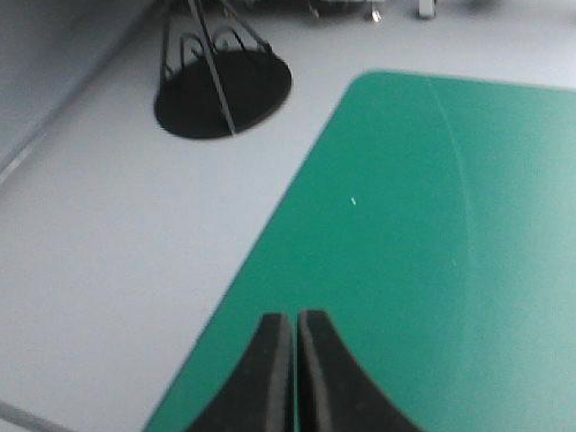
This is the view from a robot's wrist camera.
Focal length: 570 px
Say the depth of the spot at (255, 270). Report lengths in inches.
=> Close to 19.1 inches.
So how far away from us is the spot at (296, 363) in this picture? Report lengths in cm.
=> That's 10.4 centimetres.
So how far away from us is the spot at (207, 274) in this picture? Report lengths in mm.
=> Roughly 497 millimetres from the viewpoint.
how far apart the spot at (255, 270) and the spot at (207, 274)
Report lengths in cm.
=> About 4.3 centimetres, straight-line.
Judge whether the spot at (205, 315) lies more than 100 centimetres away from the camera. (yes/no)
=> No
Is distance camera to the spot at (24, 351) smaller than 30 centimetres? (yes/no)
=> No
